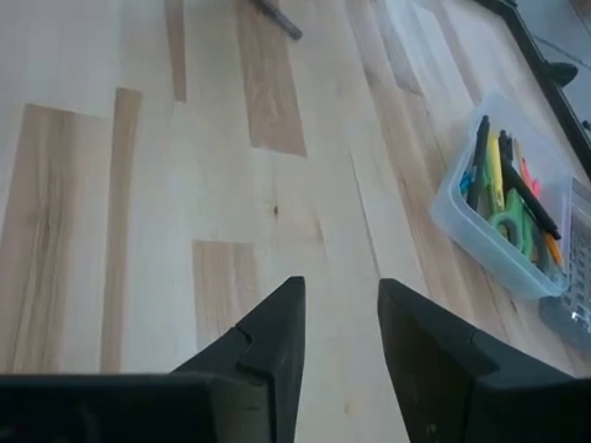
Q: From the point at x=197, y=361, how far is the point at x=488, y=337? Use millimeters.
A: 50 millimeters or so.
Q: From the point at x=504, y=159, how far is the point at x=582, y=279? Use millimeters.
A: 152 millimeters or so.
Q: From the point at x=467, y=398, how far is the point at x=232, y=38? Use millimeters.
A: 324 millimeters or so.
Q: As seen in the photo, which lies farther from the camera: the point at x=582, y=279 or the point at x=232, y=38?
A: I think the point at x=582, y=279.
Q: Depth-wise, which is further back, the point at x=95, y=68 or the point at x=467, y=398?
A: Looks like the point at x=95, y=68.
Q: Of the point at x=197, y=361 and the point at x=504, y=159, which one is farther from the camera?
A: It's the point at x=504, y=159.
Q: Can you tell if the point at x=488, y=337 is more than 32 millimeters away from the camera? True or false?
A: true
